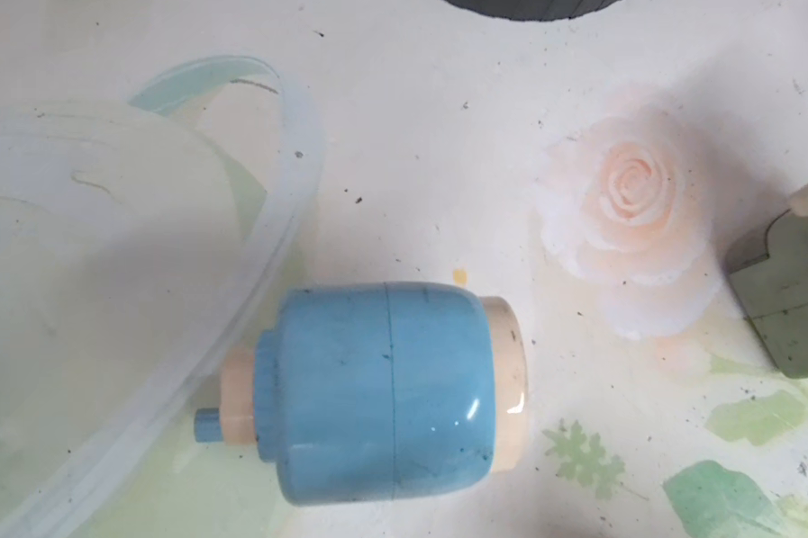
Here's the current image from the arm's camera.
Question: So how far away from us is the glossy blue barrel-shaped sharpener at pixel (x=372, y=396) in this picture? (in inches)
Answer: around 5.9in

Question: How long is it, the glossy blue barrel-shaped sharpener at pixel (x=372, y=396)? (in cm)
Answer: around 8.0cm

